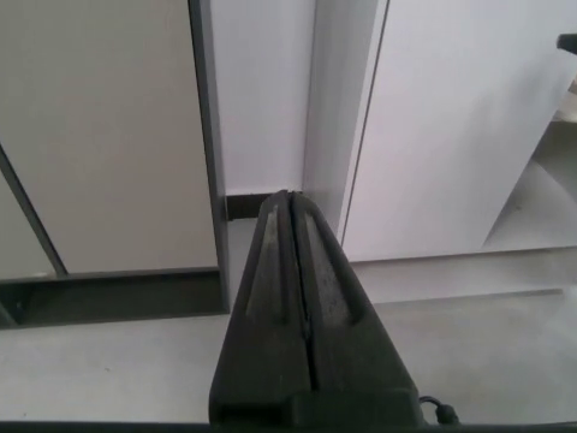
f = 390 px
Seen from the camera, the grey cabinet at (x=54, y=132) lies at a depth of 44.0 centimetres.
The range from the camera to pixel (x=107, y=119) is 44.1 centimetres.
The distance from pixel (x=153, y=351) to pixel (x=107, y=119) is 42.5 centimetres.
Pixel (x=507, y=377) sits 68.9 centimetres from the camera.
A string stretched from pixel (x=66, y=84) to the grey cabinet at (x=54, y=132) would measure 6.6 centimetres.
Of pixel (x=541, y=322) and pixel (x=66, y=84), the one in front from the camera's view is pixel (x=66, y=84).
